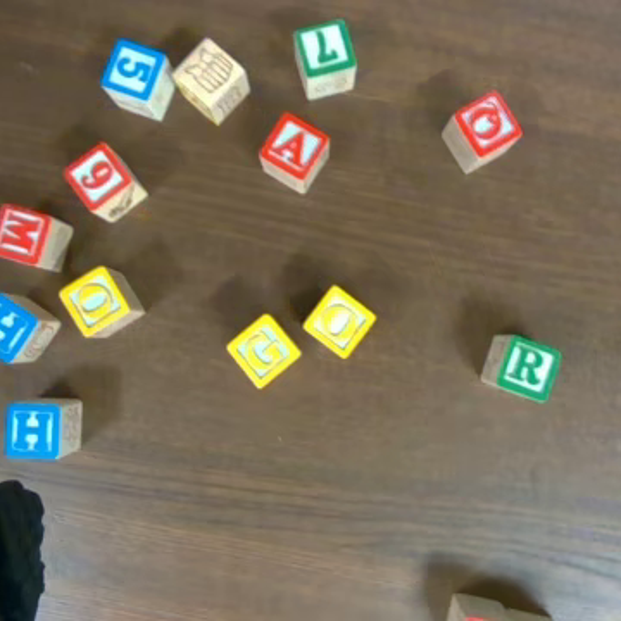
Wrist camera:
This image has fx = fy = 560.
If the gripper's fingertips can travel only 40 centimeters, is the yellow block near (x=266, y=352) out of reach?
nope

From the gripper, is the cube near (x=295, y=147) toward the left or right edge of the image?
left

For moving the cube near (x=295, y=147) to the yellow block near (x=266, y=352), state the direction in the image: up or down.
down

